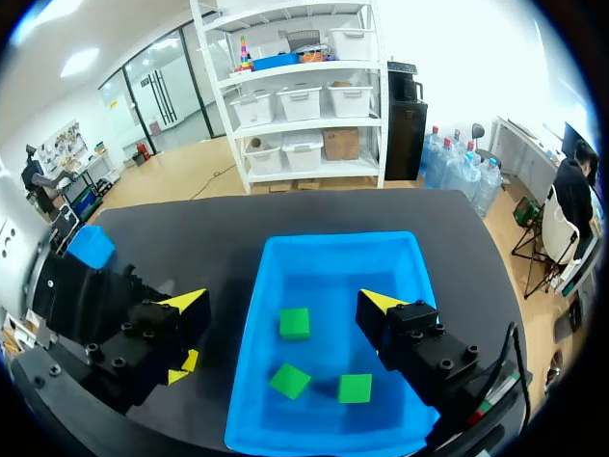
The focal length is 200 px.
Subtracting the depth of the spot at [290, 354] from that of the spot at [352, 165] gives 132 cm.
Between the spot at [166, 275] and the spot at [278, 395], the more distant from the lens is the spot at [166, 275].
The direct distance between the spot at [352, 165] and the spot at [404, 340] works out to 158 cm.
The photo places the spot at [404, 340] at a depth of 7 cm.
Looking at the spot at [245, 153] and the spot at [397, 281], what sits nearer the lens is the spot at [397, 281].
